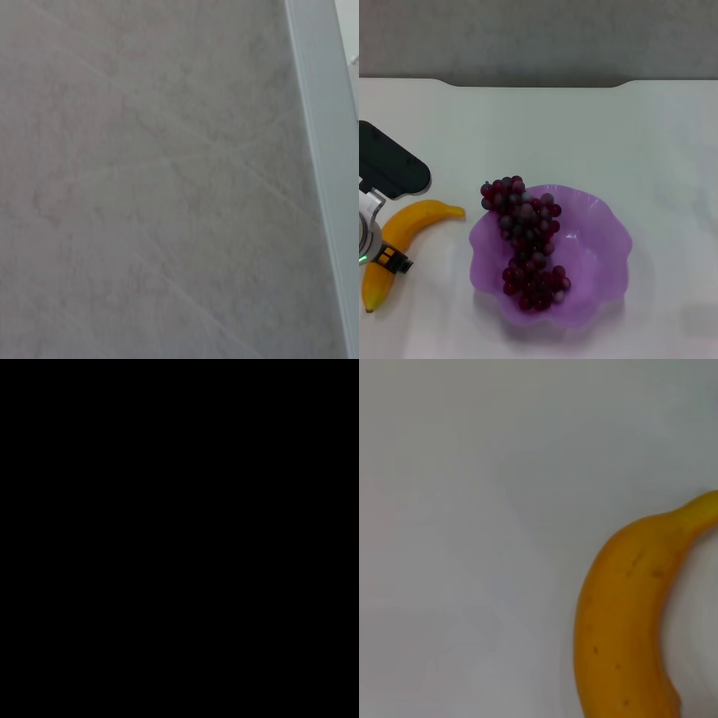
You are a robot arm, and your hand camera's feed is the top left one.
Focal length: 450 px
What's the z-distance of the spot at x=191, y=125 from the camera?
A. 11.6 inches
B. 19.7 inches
B.
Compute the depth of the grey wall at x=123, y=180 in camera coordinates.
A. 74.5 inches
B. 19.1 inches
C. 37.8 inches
B.
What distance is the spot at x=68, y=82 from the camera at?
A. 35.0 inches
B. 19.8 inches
B.
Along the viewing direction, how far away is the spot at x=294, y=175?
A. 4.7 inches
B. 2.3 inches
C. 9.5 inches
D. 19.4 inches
D.
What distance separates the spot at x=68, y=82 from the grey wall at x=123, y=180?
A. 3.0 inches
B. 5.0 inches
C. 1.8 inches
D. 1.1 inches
B.
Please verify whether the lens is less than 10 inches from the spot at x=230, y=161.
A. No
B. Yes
A.
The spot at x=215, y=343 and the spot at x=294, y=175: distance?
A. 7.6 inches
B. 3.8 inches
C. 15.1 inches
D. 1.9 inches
A.
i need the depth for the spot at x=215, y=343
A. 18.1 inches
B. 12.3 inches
A.
